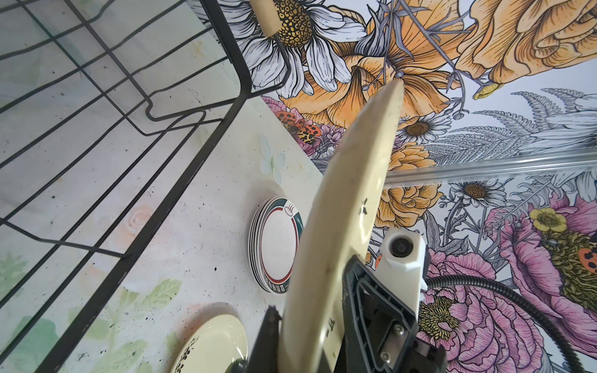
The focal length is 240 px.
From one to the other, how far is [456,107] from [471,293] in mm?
431

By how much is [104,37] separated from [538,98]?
72.5 cm

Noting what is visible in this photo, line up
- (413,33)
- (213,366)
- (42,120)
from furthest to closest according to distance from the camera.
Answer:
(413,33) → (213,366) → (42,120)

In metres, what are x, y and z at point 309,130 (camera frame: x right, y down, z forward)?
(0.028, -0.141, 0.643)

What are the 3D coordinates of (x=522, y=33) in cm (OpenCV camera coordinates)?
(34.5, -22.0, 38.2)

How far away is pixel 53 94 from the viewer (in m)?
0.217

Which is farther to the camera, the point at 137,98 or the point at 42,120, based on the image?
the point at 137,98

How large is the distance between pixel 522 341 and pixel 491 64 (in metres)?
0.553

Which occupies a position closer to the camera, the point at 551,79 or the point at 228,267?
the point at 228,267

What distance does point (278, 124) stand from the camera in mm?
586

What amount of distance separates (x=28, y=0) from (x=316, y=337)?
35.4cm

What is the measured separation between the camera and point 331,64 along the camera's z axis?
453mm

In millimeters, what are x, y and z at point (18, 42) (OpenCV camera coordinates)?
(-250, -120, 199)

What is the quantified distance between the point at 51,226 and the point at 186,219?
0.467ft

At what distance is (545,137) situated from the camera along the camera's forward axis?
57.8 cm

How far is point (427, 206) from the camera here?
734 millimetres

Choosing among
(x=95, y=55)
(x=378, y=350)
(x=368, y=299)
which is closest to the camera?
(x=378, y=350)

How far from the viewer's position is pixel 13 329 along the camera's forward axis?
0.184 meters

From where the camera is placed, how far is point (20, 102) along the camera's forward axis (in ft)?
0.645

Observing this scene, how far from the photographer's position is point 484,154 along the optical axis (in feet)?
2.164

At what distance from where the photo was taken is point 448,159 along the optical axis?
69.5cm

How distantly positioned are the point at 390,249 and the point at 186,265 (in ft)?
0.881

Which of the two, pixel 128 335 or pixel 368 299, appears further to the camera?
pixel 128 335
